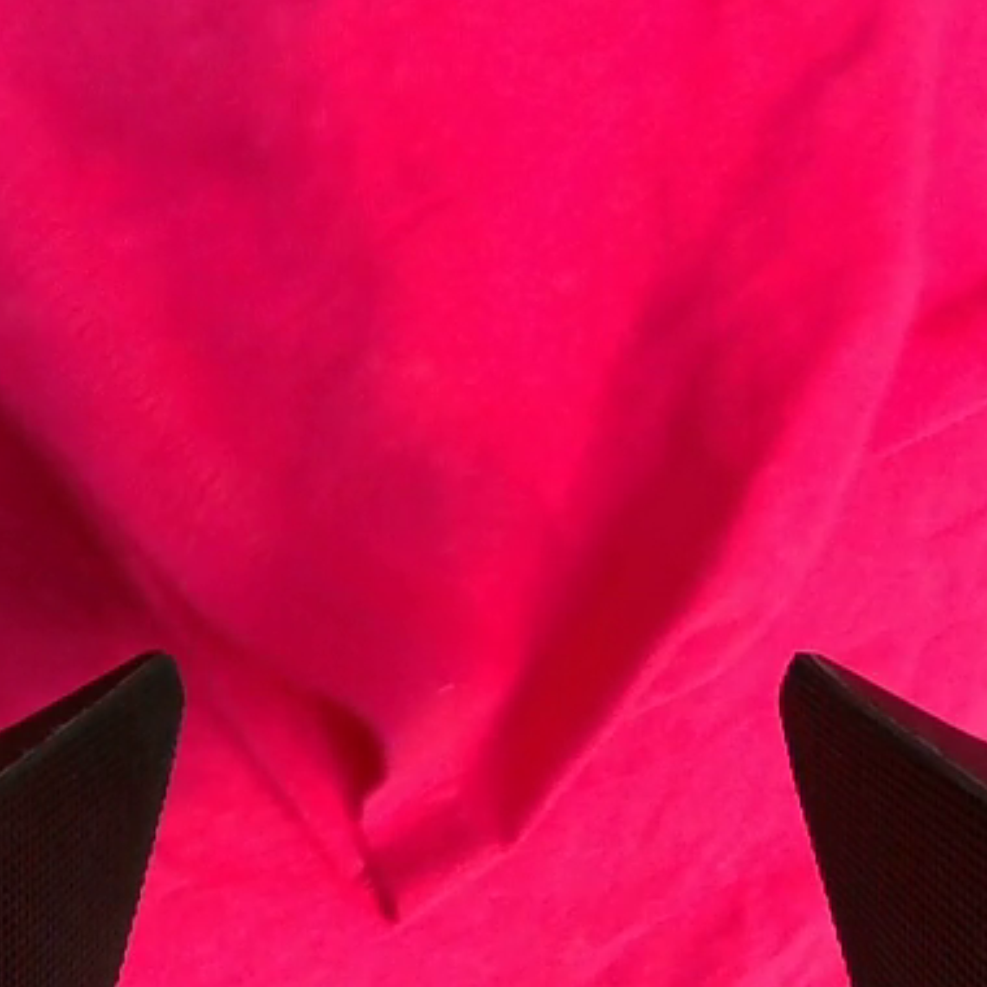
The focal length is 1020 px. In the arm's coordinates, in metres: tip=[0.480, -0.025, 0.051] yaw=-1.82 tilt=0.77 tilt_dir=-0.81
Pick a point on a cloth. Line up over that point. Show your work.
Cloth: pixel (484, 341)
Going straight down, the gripper lands at: (405, 629)
Offset right in the image ≈ 0.015 m
Offset up in the image ≈ 0.047 m
Image right, in the arm's axes = (cos(yaw), sin(yaw)) = (cos(-1.82), sin(-1.82)) = (-0.247, -0.969)
Image up, in the arm's axes = (-sin(yaw), cos(yaw)) = (0.969, -0.247)
Move = offset right × image right + offset up × image up = 0.015 × (-0.247, -0.969) + 0.047 × (0.969, -0.247) = (0.042, -0.026) m
New position = tip + move = (0.480, -0.025) + (0.042, -0.026) = (0.522, -0.051) m
Distance to move = √(0.042² + (-0.026)²) = 0.049 m
Lined up before the move (within 0.02 m)? 0.049 ≥ 0.02, so no
